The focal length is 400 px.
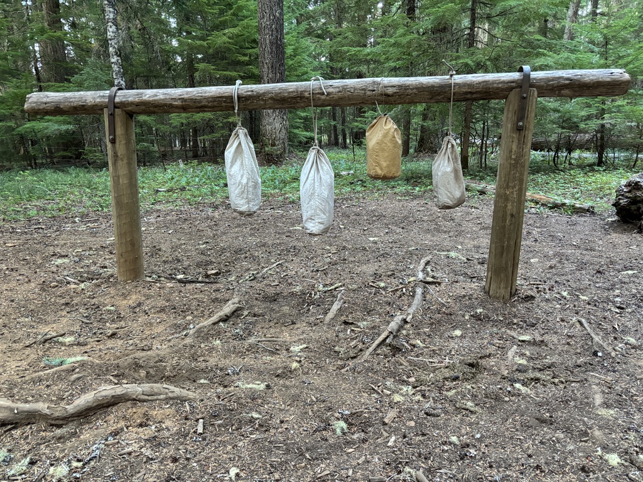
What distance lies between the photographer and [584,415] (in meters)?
2.22

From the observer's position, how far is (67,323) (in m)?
3.33

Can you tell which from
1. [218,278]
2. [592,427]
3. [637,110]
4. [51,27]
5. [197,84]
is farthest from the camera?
[197,84]

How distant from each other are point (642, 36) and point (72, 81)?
1701cm

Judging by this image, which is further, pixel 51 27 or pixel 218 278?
pixel 51 27

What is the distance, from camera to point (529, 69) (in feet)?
10.3

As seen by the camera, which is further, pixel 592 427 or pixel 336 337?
pixel 336 337

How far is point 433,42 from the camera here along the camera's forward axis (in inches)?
338

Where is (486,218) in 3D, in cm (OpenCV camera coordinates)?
(267, -37, 644)

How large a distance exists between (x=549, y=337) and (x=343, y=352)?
1598mm

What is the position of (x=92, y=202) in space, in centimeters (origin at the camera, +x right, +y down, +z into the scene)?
(-448, -76, 779)

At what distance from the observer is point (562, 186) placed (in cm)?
877

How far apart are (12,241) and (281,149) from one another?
288 inches

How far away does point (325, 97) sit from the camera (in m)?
3.26

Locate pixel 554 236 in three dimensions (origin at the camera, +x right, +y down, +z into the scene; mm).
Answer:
(3214, -56, 5500)

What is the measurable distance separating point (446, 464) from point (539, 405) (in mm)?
806

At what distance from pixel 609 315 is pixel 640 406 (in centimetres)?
124

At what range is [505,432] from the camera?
2119 millimetres

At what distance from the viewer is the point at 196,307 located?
3635 mm

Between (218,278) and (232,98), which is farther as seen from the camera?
(218,278)

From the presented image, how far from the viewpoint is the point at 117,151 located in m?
3.68

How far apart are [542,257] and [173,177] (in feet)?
28.6

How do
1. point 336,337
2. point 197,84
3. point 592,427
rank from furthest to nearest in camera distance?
point 197,84 → point 336,337 → point 592,427
